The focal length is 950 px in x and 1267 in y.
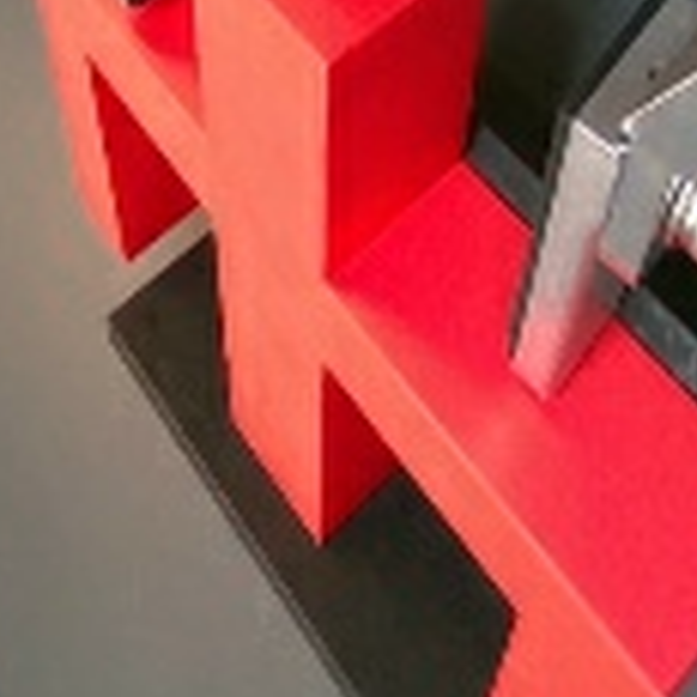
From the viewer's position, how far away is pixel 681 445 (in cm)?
13.3

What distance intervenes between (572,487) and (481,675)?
68 mm

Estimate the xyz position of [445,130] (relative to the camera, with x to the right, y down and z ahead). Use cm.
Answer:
(1.5, -2.5, 14.5)

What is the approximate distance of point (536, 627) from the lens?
13.4 cm

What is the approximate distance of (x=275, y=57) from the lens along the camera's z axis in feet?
0.408

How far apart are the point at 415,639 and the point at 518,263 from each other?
0.070 metres

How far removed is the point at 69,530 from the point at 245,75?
182 mm

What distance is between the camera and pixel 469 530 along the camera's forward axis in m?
0.138

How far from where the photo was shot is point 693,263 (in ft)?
0.565

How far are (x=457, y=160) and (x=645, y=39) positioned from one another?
0.042m

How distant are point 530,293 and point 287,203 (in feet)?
0.122

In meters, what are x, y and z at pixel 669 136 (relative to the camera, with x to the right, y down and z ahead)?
(0.035, -0.017, 0.104)

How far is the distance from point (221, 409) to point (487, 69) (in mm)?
79

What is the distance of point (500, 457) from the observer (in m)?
0.130

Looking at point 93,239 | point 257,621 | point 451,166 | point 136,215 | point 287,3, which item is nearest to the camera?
point 287,3

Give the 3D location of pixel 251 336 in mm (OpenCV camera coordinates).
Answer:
(-18, -2, 177)

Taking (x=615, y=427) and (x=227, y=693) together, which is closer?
(x=615, y=427)

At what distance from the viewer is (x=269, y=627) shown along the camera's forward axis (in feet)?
0.799

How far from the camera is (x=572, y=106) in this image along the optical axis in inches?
4.45

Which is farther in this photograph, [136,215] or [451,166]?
[136,215]

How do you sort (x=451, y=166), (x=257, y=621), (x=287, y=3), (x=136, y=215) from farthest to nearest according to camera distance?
(x=257, y=621)
(x=136, y=215)
(x=451, y=166)
(x=287, y=3)

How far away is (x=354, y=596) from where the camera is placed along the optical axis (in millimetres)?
193

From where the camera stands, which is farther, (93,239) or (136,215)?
(93,239)
